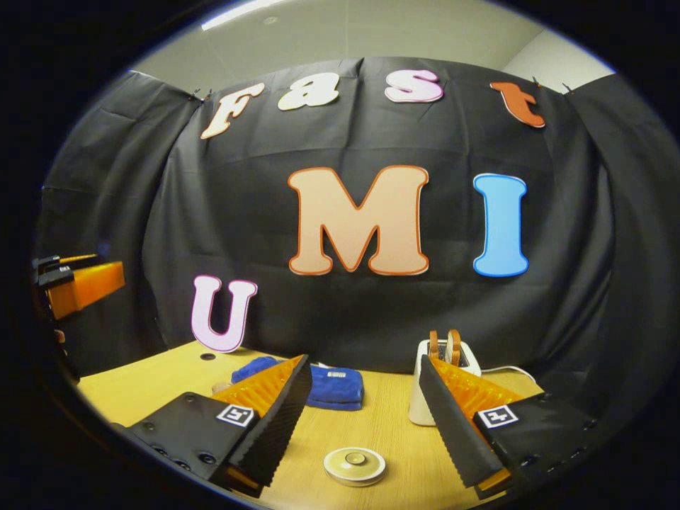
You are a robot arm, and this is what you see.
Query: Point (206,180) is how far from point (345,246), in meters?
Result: 0.549 m
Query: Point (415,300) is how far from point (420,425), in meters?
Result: 0.365 m
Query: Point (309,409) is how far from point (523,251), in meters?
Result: 0.704 m
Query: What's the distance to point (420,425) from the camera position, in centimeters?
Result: 32.0 cm
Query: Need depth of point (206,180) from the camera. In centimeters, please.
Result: 64.1 cm
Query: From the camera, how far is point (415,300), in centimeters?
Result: 56.8 cm
